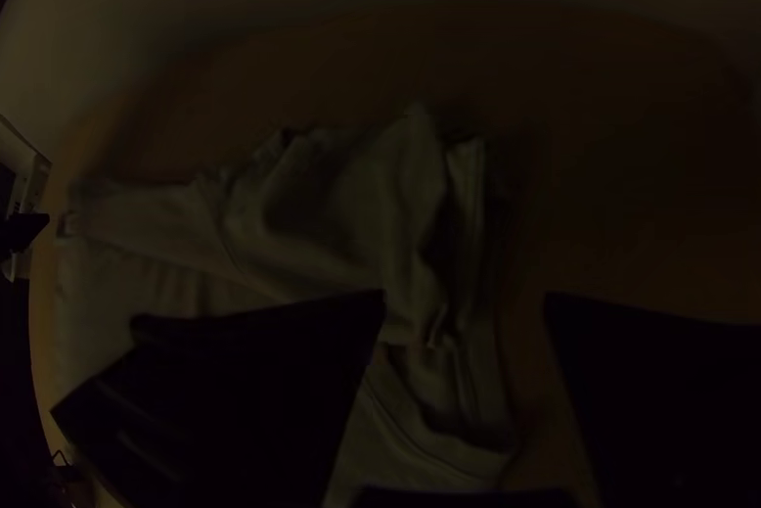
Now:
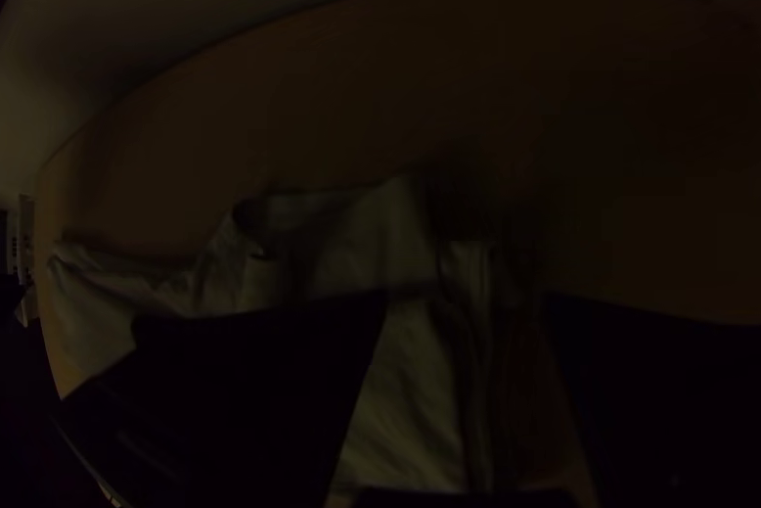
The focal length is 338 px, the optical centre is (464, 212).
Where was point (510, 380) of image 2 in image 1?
[496, 282]
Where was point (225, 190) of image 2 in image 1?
[272, 126]
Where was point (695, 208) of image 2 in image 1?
[652, 160]
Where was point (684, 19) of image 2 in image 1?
[641, 37]
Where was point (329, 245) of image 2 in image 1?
[356, 157]
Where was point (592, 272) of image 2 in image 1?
[566, 195]
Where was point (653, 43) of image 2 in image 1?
[614, 51]
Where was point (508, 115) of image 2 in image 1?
[500, 87]
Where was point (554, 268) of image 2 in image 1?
[534, 189]
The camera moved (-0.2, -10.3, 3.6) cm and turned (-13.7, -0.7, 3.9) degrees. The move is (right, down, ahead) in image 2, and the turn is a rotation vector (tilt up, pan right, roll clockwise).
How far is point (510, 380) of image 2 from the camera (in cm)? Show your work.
Same point in image 1: (496, 282)
Lens distortion: too large to triangulate
Depth ≈ 17.3 cm
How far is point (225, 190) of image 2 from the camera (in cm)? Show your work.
Same point in image 1: (272, 126)
Lens distortion: too large to triangulate
Depth ≈ 19.1 cm
